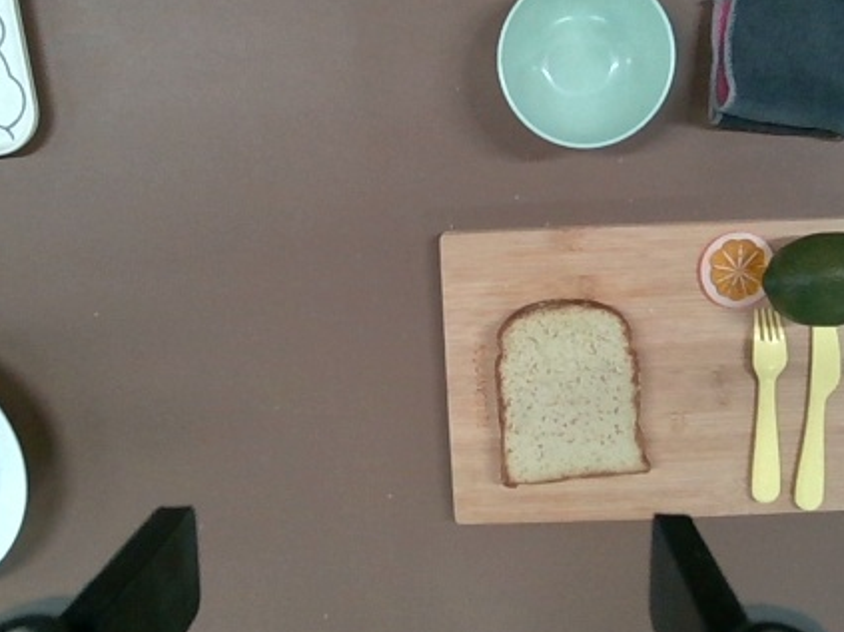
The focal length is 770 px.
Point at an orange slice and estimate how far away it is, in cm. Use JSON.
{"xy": [731, 266], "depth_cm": 57.7}
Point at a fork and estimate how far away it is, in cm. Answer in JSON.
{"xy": [767, 325], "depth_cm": 58.2}
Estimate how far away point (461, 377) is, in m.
0.602
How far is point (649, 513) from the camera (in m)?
0.617
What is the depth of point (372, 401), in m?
0.618
